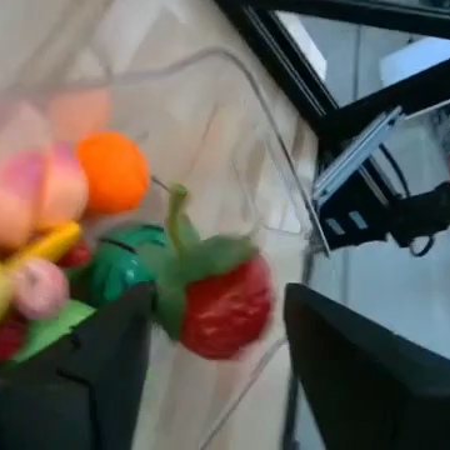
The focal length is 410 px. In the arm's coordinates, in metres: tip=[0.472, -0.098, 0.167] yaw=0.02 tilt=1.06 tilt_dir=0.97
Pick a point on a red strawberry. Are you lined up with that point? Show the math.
Red strawberry: pixel (228, 304)
Going straight down, the gripper lands at: (219, 299)
Gap right in the picture ≈ -0.005 m, after correcting for the viewing angle (in raw pixels, the point is right of the landing spot)
Gap up in the picture ≈ -0.004 m
Picture right, in the arm's axes = (cos(yaw), sin(yaw)) = (cos(0.02), sin(0.02)) = (1.000, 0.020)
Picture up, in the arm's axes = (-sin(yaw), cos(yaw)) = (-0.020, 1.000)
Move = gap right * picture right + gap up * picture up = -0.005 * (1.000, 0.020) + (-0.004) * (-0.020, 1.000) = (-0.005, -0.004) m
Target = tip + move = (0.472, -0.098) + (-0.005, -0.004) = (0.467, -0.102) m
Length of the move = sqrt((-0.005)^2 + (-0.004)^2) = 0.006 m
Lined up (within 0.02 m)? 0.006 < 0.02, so yes
